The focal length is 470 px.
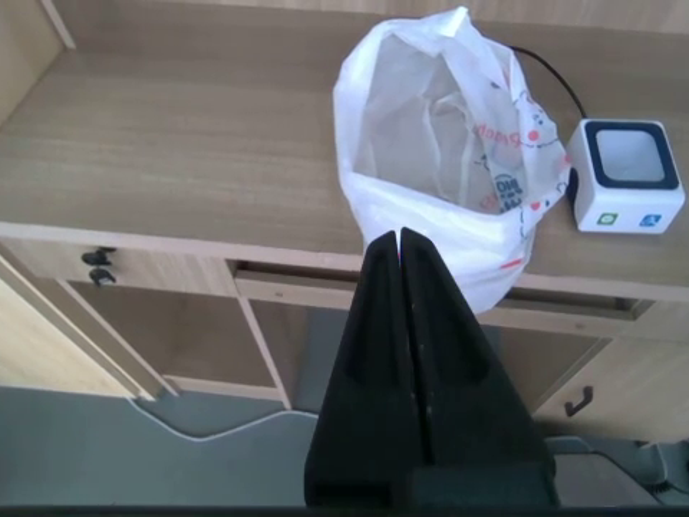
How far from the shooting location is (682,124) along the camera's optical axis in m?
0.633

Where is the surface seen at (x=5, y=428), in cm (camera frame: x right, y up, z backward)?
(-79.2, -39.8, -112.9)

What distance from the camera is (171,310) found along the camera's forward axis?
105.6cm

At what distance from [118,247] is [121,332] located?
368 millimetres

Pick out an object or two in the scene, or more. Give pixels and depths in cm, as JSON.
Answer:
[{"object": "bag", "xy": [445, 144], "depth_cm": 58.3}]

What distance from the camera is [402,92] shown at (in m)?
0.612

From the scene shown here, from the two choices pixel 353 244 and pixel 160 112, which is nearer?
pixel 353 244

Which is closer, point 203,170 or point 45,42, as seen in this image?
point 203,170

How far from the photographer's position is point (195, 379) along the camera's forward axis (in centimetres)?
105.8

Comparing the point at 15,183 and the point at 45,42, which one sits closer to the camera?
the point at 15,183

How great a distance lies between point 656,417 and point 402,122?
695mm

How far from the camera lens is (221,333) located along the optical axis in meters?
1.111

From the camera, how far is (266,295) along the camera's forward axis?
24.98 inches

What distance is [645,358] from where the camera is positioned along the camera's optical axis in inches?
26.00

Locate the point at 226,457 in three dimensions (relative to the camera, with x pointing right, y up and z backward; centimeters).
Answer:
(-26.5, -44.7, -107.7)

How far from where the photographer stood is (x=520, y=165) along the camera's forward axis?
556 mm

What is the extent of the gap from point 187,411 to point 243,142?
77.4 cm

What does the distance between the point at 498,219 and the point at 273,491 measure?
87.2cm
